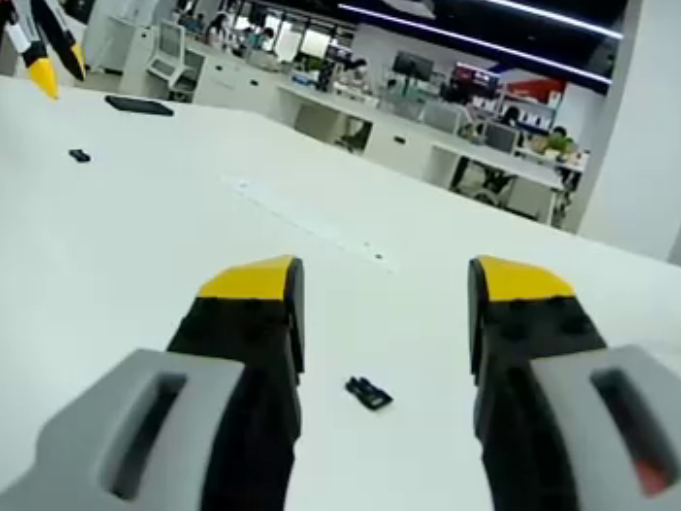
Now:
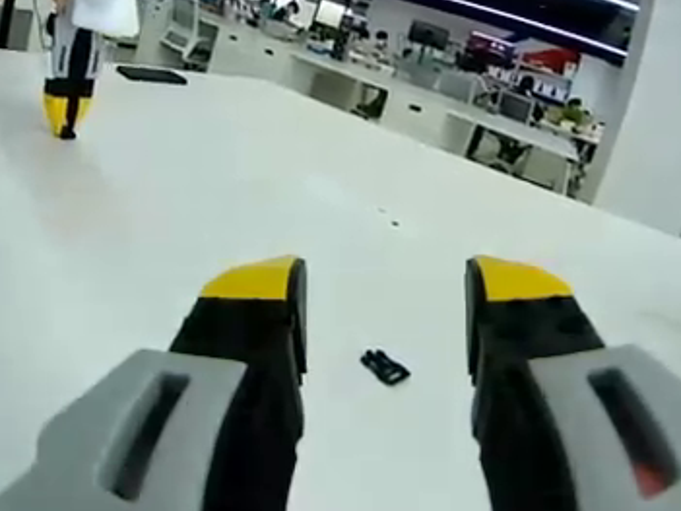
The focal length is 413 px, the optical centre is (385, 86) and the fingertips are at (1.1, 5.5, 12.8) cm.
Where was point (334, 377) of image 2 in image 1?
[323, 399]
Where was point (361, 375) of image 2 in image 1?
[346, 400]
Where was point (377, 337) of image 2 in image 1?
[361, 365]
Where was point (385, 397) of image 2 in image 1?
[370, 420]
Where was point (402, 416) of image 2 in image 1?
[388, 438]
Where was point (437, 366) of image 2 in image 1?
[422, 391]
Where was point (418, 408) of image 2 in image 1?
[403, 431]
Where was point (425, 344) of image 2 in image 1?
[412, 370]
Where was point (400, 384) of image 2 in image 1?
[383, 408]
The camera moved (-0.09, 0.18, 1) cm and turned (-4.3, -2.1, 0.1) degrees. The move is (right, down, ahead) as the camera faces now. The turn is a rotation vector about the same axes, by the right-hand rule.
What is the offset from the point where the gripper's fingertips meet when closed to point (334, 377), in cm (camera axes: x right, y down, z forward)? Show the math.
Match in image 1: (323, 399)
Lens distortion: too large to triangulate
Depth ≈ 21.1 cm
Right of the camera ≈ -3.2 cm
Down from the camera ≈ 18.4 cm
Offset = (right, down, depth) − fingertips = (-3.2, 18.4, 21.1) − (1.1, 5.5, 12.8) = (-4.3, 12.9, 8.3) cm
Between the fingers? no
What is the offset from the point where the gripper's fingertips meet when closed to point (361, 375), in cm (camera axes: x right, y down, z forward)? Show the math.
Match in image 1: (346, 400)
Lens distortion: too large to triangulate
Depth ≈ 22.0 cm
Right of the camera ≈ -1.5 cm
Down from the camera ≈ 18.9 cm
Offset = (right, down, depth) − fingertips = (-1.5, 18.9, 22.0) − (1.1, 5.5, 12.8) = (-2.6, 13.4, 9.2) cm
Between the fingers? no
